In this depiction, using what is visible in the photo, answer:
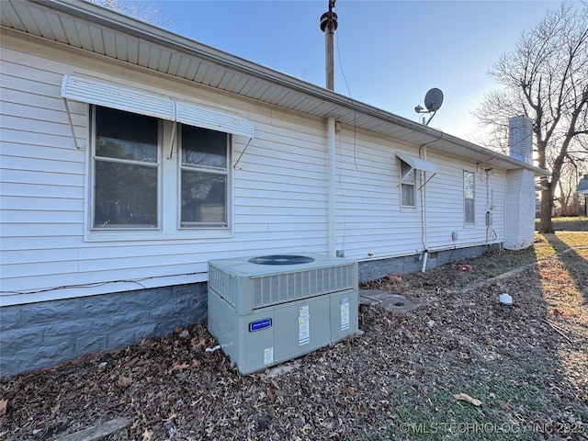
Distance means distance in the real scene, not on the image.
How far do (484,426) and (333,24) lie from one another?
733 centimetres

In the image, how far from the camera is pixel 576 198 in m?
25.8

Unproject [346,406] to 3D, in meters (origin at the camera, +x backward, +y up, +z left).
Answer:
(-1.99, -1.42, -0.40)

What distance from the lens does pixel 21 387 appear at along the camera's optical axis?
2266mm

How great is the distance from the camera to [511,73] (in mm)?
13617

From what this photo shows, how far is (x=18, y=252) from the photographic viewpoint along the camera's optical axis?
8.09 ft

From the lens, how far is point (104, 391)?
7.20ft

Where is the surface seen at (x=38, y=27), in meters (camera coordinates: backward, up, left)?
(-2.40, 1.78, 2.36)

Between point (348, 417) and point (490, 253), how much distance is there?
9028 mm

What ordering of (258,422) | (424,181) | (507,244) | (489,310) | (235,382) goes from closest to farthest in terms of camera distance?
(258,422), (235,382), (489,310), (424,181), (507,244)

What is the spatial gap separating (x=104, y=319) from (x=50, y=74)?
8.40 ft

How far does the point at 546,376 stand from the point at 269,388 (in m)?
2.50

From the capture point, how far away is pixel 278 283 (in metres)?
2.44

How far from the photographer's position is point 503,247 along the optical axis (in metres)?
9.20

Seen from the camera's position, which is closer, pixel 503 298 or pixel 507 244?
pixel 503 298

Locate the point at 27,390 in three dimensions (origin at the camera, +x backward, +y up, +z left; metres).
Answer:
(-2.23, -1.45, 2.29)

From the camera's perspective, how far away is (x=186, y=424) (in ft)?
5.95

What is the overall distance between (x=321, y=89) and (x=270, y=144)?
1.07 m

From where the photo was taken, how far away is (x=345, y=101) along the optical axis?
404cm

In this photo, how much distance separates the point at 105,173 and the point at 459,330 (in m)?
4.60

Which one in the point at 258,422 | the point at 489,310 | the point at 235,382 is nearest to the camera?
the point at 258,422

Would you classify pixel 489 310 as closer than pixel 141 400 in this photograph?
No

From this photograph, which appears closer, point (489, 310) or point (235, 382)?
point (235, 382)
